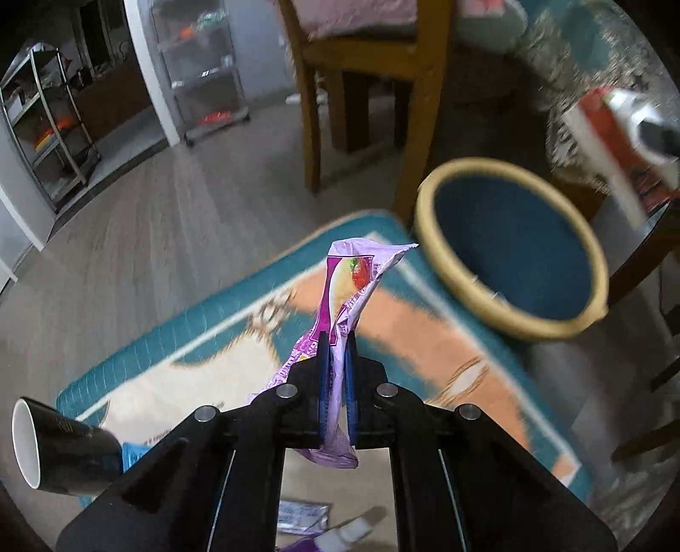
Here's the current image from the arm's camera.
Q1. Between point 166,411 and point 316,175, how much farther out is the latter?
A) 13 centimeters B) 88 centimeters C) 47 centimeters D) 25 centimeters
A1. C

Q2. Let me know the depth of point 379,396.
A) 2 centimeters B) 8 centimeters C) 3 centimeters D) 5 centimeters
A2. B

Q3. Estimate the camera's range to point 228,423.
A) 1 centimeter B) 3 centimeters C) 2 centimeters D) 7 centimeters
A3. D

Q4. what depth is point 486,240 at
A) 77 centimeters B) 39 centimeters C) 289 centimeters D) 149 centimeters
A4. B

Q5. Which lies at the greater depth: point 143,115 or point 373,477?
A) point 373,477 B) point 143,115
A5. B

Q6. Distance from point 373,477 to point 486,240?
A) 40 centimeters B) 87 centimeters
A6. A

